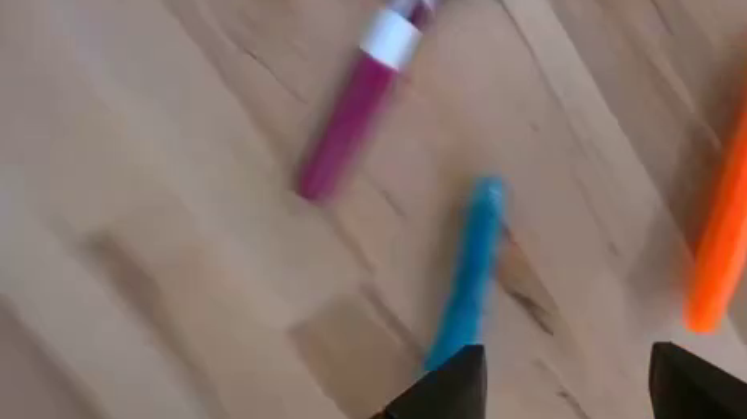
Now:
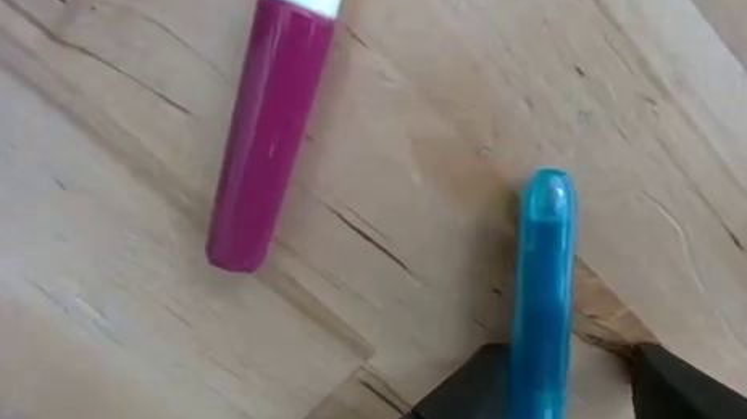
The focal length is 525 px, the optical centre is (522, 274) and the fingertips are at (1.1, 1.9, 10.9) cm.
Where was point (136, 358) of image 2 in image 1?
[238, 243]
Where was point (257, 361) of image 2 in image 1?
[305, 261]
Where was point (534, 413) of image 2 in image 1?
[460, 321]
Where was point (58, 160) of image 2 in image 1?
[226, 117]
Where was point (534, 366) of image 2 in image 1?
[464, 295]
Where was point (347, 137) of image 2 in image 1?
[391, 137]
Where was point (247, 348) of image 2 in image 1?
[302, 252]
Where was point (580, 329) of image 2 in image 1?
[507, 285]
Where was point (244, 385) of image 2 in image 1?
[295, 273]
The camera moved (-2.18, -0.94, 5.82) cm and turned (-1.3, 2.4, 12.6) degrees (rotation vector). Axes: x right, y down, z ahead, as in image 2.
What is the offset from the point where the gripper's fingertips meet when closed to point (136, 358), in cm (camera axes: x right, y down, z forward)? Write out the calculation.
In image 1: (238, 243)
Lens distortion: small
With the camera's turn undone = (238, 243) rotated by (1.3, -2.4, -12.6) degrees = (208, 297)
Disparity in x = 208 - 136 = 72 px
Pixels from centre = 208 - 522 = -314 px
Depth = (focal length × move right - pixels from centre × move ahead) / disparity = (525 × (-2.18) - (-314) × 5.82) / 72 = (-1144.5 - (-1827.48)) / 72 = 682.98 / 72 = 9.5 cm
Right of the camera = (x - centre x) × depth / focal length = (136 - 522) × 9.5 / 525 = -7.0 cm
Down from the camera = (y - centre y) × depth / focal length = (358 - 274) × 9.5 / 525 = 1.5 cm
From the fingertips = (right, down, depth) - fingertips = (-7.0, 1.5, 9.5) - (1.1, 1.9, 10.9) = (-8.1, -0.4, -1.4) cm
Between the fingers? no
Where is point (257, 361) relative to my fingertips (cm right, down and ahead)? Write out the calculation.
In image 1: (305, 261)
Lens distortion: small
With the camera's turn undone = (305, 261) rotated by (1.3, -2.4, -12.6) degrees = (280, 300)
Disparity in y = 300 - 361 = -61 px
Pixels from centre = 300 - 274 = 26 px
Depth = (focal length × move down - pixels from centre × move ahead) / disparity = (525 × (-0.94) - 26 × 5.82) / (-61) = (-493.5 - 151.32) / (-61) = -644.82 / (-61) = 10.6 cm
Right of the camera = (x - centre x) × depth / focal length = (257 - 522) × 10.6 / 525 = -5.4 cm
Down from the camera = (y - centre y) × depth / focal length = (361 - 274) × 10.6 / 525 = 1.8 cm
From the fingertips = (right, down, depth) - fingertips = (-5.4, 1.8, 10.6) - (1.1, 1.9, 10.9) = (-6.5, -0.1, -0.3) cm
Between the fingers? no
